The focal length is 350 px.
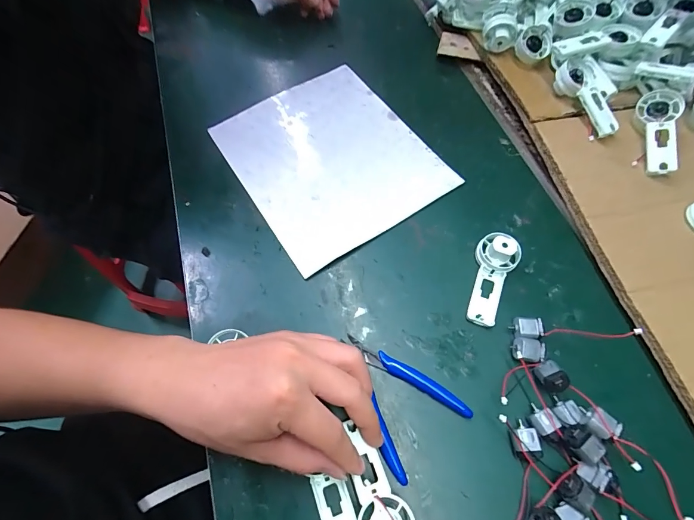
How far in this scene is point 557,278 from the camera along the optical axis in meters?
0.342

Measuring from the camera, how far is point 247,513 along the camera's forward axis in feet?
0.878

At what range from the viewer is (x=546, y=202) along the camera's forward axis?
15.00 inches

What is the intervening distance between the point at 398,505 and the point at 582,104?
0.431 meters

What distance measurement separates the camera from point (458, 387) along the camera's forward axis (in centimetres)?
30.5

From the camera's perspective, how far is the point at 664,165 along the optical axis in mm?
357

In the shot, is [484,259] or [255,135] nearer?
[484,259]

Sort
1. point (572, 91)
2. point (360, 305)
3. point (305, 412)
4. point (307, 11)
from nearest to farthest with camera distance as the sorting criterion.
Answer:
point (305, 412)
point (360, 305)
point (572, 91)
point (307, 11)

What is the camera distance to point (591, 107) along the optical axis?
1.235 ft

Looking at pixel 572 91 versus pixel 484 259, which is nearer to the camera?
pixel 484 259

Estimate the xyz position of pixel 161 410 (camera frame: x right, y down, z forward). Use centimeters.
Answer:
(-12.3, 10.0, 23.0)

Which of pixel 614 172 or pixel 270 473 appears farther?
pixel 614 172

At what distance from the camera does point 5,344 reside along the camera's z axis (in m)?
0.278

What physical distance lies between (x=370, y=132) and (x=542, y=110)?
194 millimetres

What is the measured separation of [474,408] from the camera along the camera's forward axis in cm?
29.8

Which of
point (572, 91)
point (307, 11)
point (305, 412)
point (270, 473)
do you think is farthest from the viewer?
point (307, 11)

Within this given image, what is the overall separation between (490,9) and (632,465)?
1.658 ft

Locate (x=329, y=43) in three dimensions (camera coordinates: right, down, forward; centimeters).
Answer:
(-2.6, -30.9, 49.7)

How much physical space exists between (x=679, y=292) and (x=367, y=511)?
333 millimetres

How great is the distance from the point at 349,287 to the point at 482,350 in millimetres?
136

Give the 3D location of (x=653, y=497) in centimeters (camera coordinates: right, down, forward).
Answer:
(21.1, 16.3, 24.0)

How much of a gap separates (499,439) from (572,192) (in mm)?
247

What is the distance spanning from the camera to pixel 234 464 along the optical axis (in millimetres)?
284
